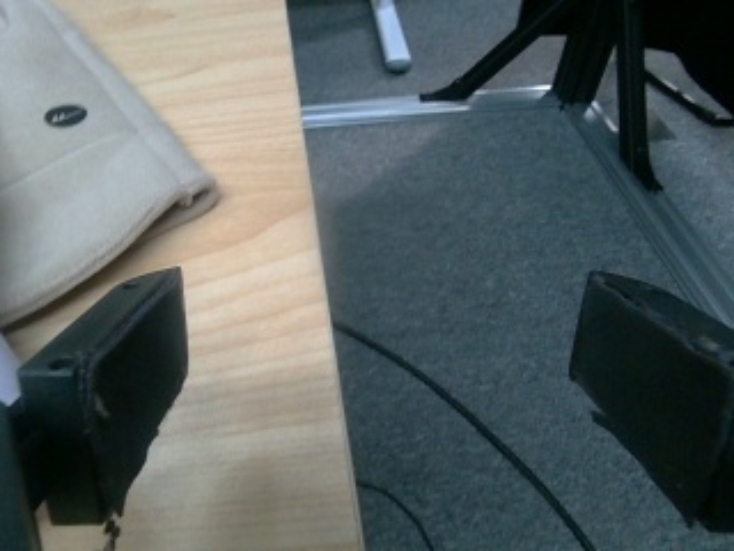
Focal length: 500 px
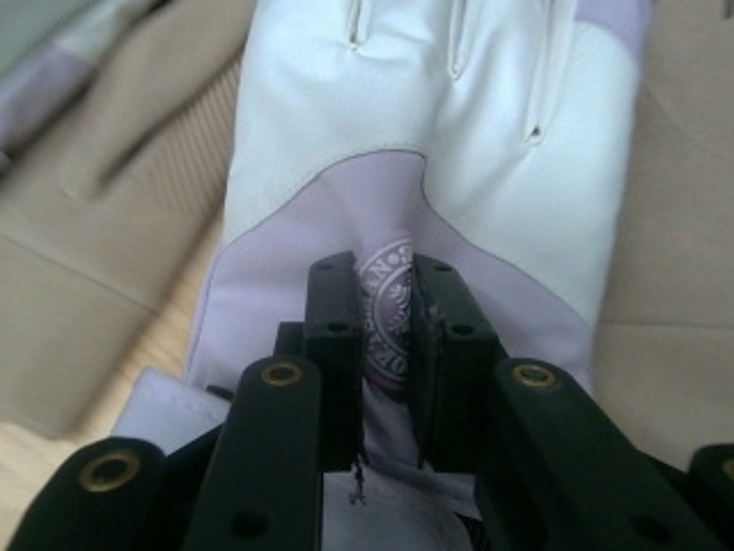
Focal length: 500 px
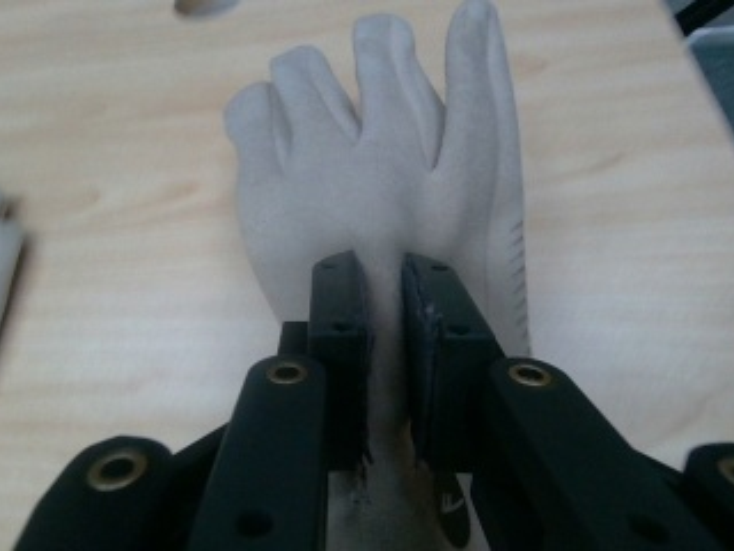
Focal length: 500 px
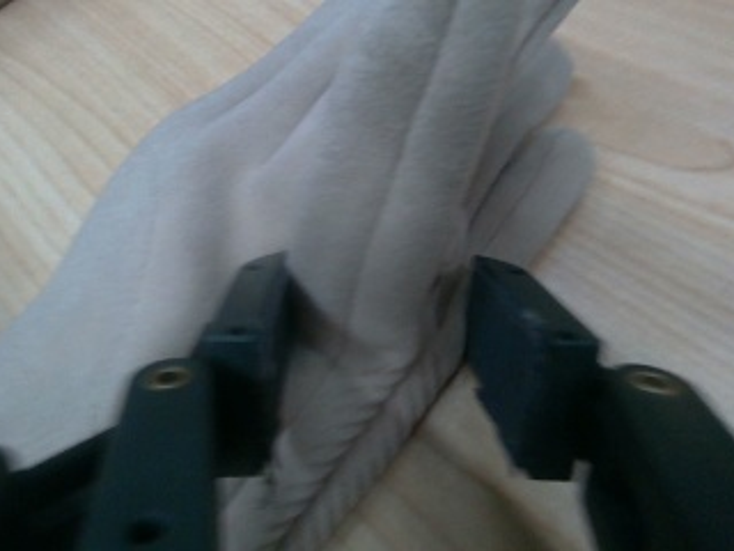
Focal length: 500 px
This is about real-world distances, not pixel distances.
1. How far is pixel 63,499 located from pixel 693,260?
about 5.0 inches
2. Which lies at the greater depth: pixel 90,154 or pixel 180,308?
pixel 90,154
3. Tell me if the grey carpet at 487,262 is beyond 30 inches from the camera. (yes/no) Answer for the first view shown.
yes
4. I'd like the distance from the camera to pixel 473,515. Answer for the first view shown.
about 28.2 inches
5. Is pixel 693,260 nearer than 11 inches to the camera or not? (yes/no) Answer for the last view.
yes
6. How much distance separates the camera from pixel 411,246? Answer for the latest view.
about 3.4 inches
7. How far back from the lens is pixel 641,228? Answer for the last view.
about 4.8 inches
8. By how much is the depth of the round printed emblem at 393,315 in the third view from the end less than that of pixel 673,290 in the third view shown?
3.1 inches
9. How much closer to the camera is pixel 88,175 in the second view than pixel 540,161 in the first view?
40.7 inches
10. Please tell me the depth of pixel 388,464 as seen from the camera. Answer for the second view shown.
about 3.6 inches
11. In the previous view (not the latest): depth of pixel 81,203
about 9.0 inches
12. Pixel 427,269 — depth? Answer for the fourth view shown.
about 3.5 inches
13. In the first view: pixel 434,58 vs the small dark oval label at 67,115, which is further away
pixel 434,58
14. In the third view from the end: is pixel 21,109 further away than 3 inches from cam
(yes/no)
yes
